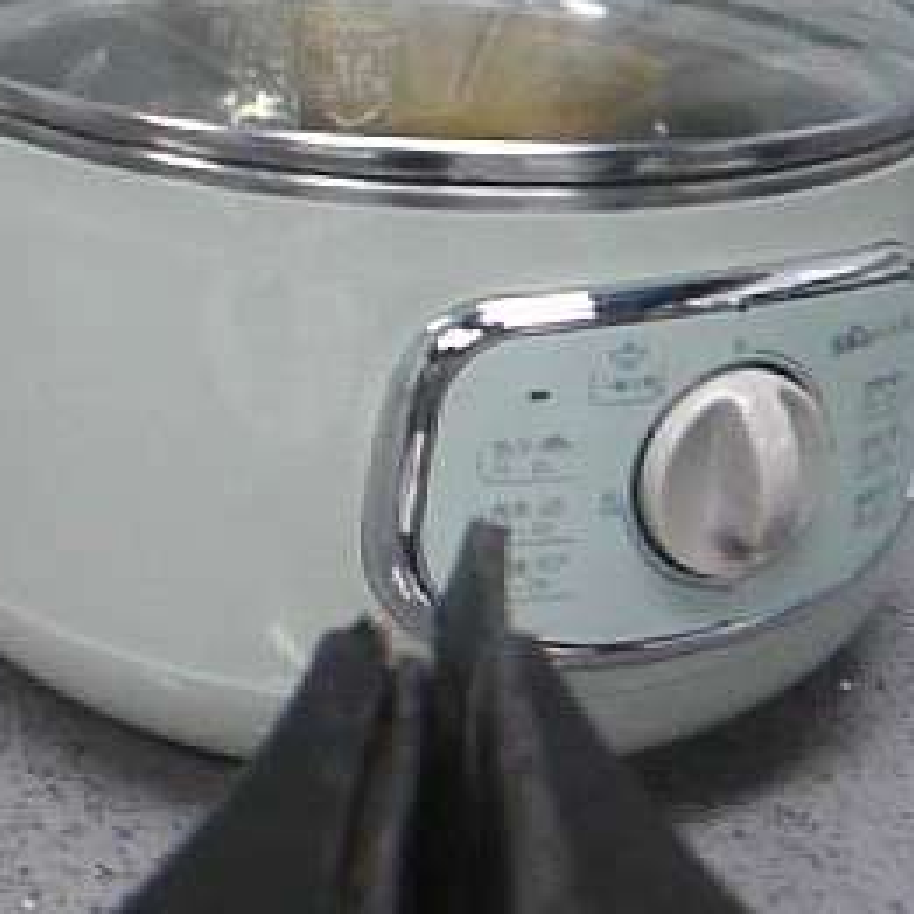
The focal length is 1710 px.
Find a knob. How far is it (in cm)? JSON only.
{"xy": [733, 464], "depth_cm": 30.3}
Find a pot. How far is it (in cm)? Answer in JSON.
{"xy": [334, 208], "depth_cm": 28.8}
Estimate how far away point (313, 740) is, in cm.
10.5
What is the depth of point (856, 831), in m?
0.35
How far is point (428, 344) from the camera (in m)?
0.29
